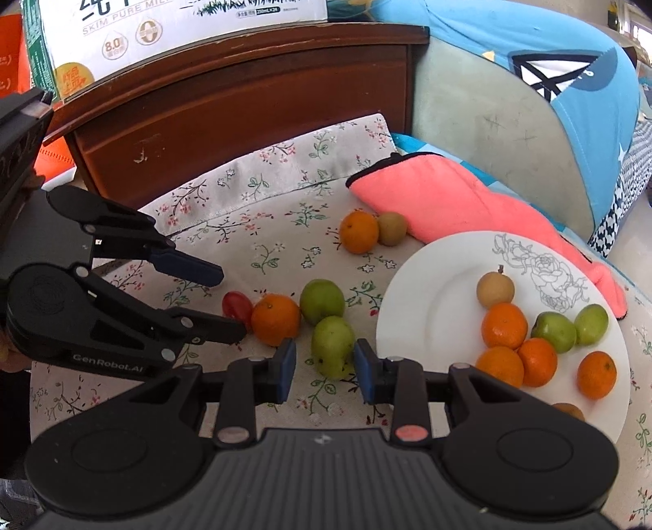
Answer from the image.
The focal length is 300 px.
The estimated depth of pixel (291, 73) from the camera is 29 centimetres.
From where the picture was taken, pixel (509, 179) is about 32 centimetres away.
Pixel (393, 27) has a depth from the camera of 28 centimetres.
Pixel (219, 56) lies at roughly 23 centimetres from the camera.
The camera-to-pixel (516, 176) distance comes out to 31 centimetres.
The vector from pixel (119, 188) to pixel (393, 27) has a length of 38 centimetres.
